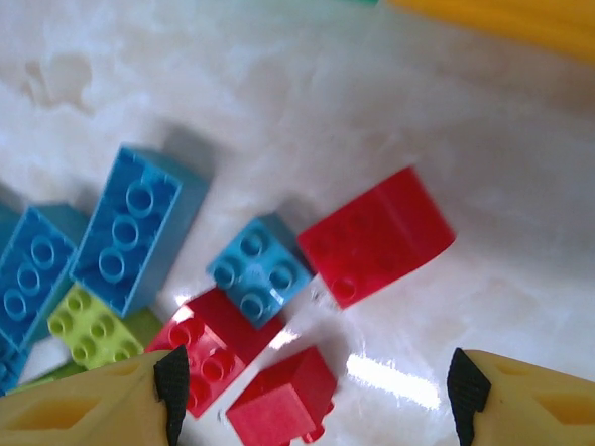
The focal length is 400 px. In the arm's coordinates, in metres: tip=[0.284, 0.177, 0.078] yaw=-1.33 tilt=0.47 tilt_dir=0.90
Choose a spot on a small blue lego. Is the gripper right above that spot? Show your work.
Small blue lego: pixel (256, 269)
Spot straight below the gripper: (357, 308)
Gap right in the image ≈ -0.038 m
Gap up in the image ≈ 0.011 m
Image right, in the arm's axes = (cos(yaw), sin(yaw)) = (cos(-1.33), sin(-1.33)) = (0.238, -0.971)
Image up, in the arm's axes = (-sin(yaw), cos(yaw)) = (0.971, 0.238)
Move = gap right * image right + gap up * image up = -0.038 * (0.238, -0.971) + 0.011 * (0.971, 0.238) = (0.002, 0.040) m
Target = tip + move = (0.284, 0.177) + (0.002, 0.040) = (0.286, 0.217) m
Length of the move = sqrt(0.002^2 + 0.040^2) = 0.040 m
Lined up (within 0.02 m)? 0.040 >= 0.02, so no
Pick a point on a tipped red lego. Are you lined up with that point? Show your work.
Tipped red lego: pixel (380, 238)
Spot straight below the gripper: (357, 308)
Gap right in the image ≈ 0.008 m
Gap up in the image ≈ 0.025 m
Image right, in the arm's axes = (cos(yaw), sin(yaw)) = (cos(-1.33), sin(-1.33)) = (0.238, -0.971)
Image up, in the arm's axes = (-sin(yaw), cos(yaw)) = (0.971, 0.238)
Move = gap right * image right + gap up * image up = 0.008 * (0.238, -0.971) + 0.025 * (0.971, 0.238) = (0.026, -0.002) m
Target = tip + move = (0.284, 0.177) + (0.026, -0.002) = (0.310, 0.175) m
Length of the move = sqrt(0.026^2 + (-0.002)^2) = 0.026 m
Lined up (within 0.02 m)? 0.026 >= 0.02, so no
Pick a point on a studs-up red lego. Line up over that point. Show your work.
Studs-up red lego: pixel (204, 352)
Spot straight below the gripper: (357, 308)
Gap right in the image ≈ -0.050 m
Gap up in the image ≈ -0.015 m
Image right, in the arm's axes = (cos(yaw), sin(yaw)) = (cos(-1.33), sin(-1.33)) = (0.238, -0.971)
Image up, in the arm's axes = (-sin(yaw), cos(yaw)) = (0.971, 0.238)
Move = gap right * image right + gap up * image up = -0.050 * (0.238, -0.971) + (-0.015) * (0.971, 0.238) = (-0.026, 0.045) m
Target = tip + move = (0.284, 0.177) + (-0.026, 0.045) = (0.258, 0.222) m
Length of the move = sqrt((-0.026)^2 + 0.045^2) = 0.052 m
Lined up to begin with (within 0.02 m)? 0.052 >= 0.02, so no
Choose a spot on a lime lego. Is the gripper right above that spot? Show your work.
Lime lego: pixel (88, 327)
Spot straight below the gripper: (357, 308)
Gap right in the image ≈ -0.118 m
Gap up in the image ≈ -0.018 m
Image right, in the arm's axes = (cos(yaw), sin(yaw)) = (cos(-1.33), sin(-1.33)) = (0.238, -0.971)
Image up, in the arm's axes = (-sin(yaw), cos(yaw)) = (0.971, 0.238)
Move = gap right * image right + gap up * image up = -0.118 * (0.238, -0.971) + (-0.018) * (0.971, 0.238) = (-0.046, 0.110) m
Target = tip + move = (0.284, 0.177) + (-0.046, 0.110) = (0.238, 0.287) m
Length of the move = sqrt((-0.046)^2 + 0.110^2) = 0.119 m
Lined up (within 0.02 m)? 0.119 >= 0.02, so no
